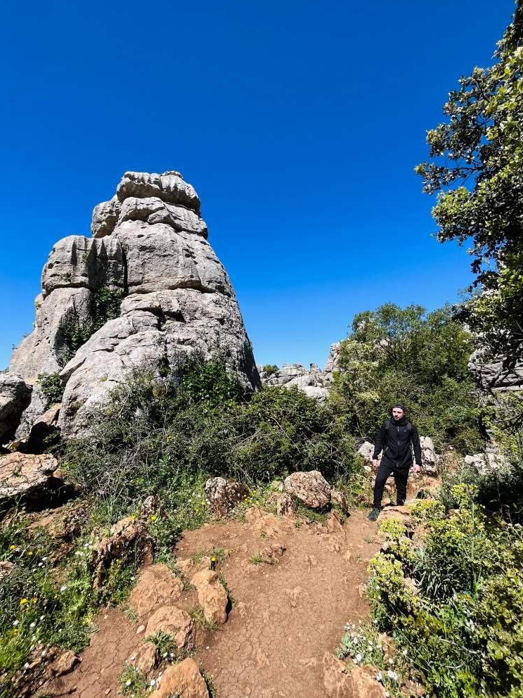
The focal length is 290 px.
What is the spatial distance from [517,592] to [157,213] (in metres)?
15.5

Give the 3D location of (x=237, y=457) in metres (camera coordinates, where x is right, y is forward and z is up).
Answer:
(-0.61, 7.24, -2.70)

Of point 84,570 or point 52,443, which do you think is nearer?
point 84,570

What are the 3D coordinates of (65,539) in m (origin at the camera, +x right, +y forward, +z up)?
(-3.15, 4.69, -3.05)

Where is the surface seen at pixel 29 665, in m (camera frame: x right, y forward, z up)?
(-2.26, 2.85, -3.07)

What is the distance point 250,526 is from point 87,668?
9.74ft

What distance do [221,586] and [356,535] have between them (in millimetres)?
2897

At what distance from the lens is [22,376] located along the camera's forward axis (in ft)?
33.6

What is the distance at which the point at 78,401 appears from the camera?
26.3 feet

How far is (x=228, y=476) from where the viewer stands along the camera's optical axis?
23.4ft

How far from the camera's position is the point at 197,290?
40.1 ft

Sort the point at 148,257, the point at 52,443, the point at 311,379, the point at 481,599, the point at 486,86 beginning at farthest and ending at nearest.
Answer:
the point at 311,379
the point at 148,257
the point at 52,443
the point at 486,86
the point at 481,599

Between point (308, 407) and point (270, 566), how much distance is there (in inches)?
183

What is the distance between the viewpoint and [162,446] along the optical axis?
7050 millimetres

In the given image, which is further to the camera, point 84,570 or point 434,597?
point 84,570

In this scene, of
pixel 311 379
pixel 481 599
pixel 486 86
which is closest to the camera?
pixel 481 599

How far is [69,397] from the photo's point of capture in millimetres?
8252

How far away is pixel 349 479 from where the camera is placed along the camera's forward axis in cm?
765

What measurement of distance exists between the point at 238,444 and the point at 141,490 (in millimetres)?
2454

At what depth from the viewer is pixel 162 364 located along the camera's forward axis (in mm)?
9287

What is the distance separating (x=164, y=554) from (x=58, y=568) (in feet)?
4.74

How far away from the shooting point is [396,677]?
108 inches
